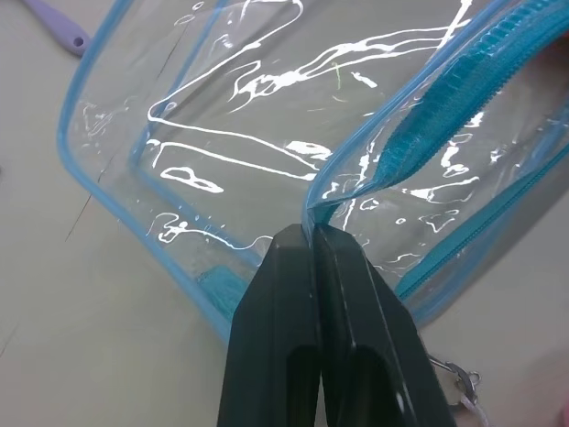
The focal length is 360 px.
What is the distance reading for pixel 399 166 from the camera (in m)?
0.08

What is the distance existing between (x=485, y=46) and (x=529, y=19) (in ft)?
0.04

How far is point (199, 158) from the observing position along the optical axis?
170 mm

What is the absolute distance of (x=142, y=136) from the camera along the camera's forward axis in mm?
186

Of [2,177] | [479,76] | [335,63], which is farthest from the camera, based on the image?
[2,177]

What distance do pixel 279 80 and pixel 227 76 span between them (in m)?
0.03

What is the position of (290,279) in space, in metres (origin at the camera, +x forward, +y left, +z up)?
(0.066, -0.001, -0.012)

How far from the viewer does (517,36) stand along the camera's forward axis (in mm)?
75

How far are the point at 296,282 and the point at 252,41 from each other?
151 mm

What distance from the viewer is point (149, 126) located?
0.19 meters

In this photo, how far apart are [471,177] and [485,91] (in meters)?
0.05

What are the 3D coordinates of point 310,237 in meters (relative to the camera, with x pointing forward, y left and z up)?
(0.086, -0.006, -0.006)

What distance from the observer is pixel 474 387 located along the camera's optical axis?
10.1 centimetres

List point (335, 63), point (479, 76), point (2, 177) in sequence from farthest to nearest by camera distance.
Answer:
point (2, 177) > point (335, 63) > point (479, 76)

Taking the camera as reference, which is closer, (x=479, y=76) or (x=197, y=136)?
(x=479, y=76)

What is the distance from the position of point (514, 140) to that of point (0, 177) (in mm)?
290

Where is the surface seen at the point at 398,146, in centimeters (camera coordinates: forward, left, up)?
(8.1, -2.6, 1.5)

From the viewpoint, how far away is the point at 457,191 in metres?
0.12

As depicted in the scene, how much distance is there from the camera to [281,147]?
0.509ft

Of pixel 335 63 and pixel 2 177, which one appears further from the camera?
pixel 2 177

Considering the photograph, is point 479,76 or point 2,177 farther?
point 2,177

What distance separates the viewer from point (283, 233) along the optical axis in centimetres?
8.3

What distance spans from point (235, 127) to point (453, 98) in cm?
10.9
